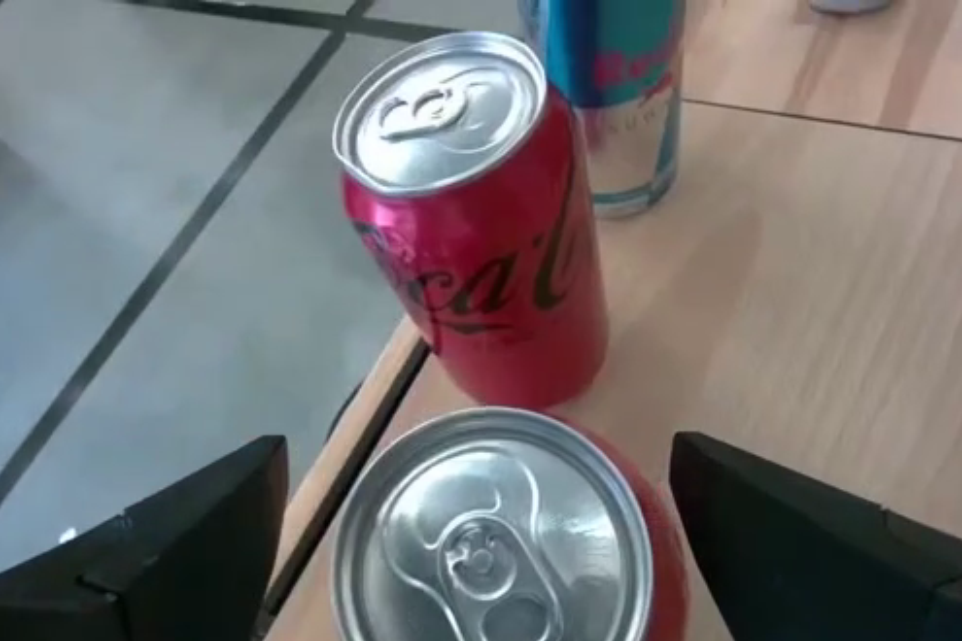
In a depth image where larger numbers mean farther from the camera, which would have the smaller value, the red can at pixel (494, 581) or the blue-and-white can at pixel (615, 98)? the red can
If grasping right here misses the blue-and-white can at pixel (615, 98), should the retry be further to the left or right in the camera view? right
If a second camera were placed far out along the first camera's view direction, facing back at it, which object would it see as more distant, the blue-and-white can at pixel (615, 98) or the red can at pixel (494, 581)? the red can
